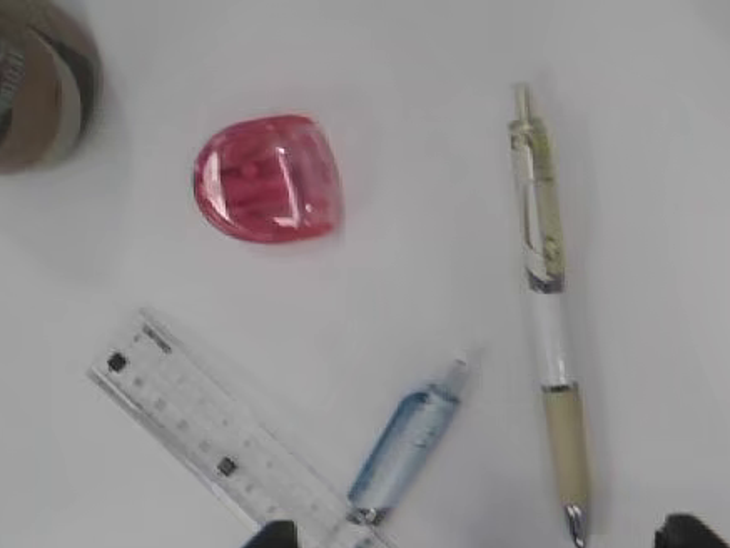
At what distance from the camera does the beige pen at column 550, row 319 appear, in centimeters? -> It's 26.5 centimeters away.
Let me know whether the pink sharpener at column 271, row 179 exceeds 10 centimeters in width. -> No
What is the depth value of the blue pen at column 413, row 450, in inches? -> 10.6 inches.
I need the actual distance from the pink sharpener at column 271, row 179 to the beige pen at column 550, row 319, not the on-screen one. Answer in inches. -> Straight line: 3.8 inches.
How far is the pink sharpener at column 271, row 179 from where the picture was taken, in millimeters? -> That's 252 millimeters.
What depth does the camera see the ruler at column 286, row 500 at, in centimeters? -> 28.0 centimeters.
